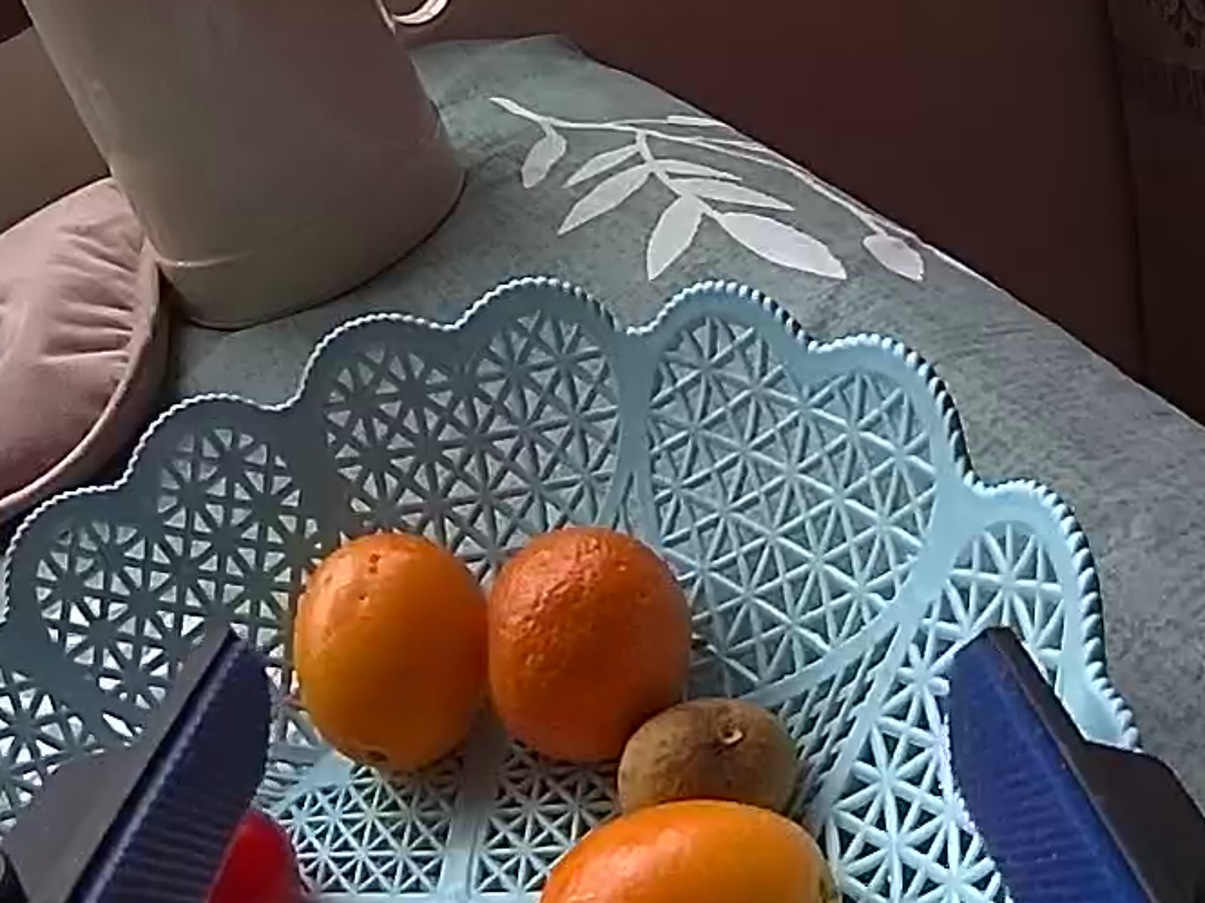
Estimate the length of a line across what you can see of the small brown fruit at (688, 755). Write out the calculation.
Real size: about 2.7 cm
Edges: (622, 755), (798, 755)
Size in the image = 798 - 622 = 176 px
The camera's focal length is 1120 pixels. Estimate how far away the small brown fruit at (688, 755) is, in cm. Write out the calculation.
Distance from the camera = focal length * real size / size in the image = 1120 * 2.7 / 176 = 17.2 cm
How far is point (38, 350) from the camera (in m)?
0.338
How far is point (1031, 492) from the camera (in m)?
0.138
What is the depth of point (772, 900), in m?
0.131
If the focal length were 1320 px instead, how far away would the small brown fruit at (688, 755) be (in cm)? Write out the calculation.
Distance from the camera = focal length * real size / size in the image = 1320 * 2.7 / 176 = 20.3 cm
